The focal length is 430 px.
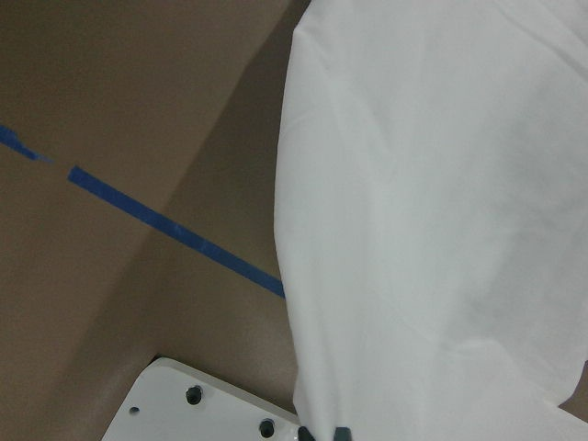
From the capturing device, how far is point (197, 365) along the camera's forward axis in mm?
311

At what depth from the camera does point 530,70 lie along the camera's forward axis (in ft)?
1.022

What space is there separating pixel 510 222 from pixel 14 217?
0.350 m

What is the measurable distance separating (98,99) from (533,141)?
30.9 cm

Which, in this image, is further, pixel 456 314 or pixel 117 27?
pixel 456 314

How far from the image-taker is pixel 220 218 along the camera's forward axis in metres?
0.295

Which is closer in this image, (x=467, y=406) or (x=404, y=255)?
(x=404, y=255)

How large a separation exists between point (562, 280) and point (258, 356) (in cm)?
25.2

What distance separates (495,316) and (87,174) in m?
0.316

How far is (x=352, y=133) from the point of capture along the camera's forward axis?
0.947ft

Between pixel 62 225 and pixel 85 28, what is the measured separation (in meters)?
0.125

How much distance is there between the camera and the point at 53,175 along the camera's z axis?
0.272 metres

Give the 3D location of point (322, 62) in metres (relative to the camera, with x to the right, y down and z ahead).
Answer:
(0.018, -0.105, 0.280)

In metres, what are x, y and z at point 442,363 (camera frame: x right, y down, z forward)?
(0.113, 0.108, 0.327)

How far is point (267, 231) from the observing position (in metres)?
0.301

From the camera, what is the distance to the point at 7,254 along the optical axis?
0.900 feet

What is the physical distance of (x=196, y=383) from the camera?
0.997 feet

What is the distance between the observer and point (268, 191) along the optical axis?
0.297 m

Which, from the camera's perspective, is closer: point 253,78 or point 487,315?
point 253,78

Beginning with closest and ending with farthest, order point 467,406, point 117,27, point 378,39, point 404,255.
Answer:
point 117,27 < point 378,39 < point 404,255 < point 467,406

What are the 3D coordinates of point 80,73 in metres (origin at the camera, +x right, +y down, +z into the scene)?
(-0.133, -0.094, 0.266)

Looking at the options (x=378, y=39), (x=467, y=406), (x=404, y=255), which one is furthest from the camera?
(x=467, y=406)

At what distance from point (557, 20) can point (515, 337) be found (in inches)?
9.54
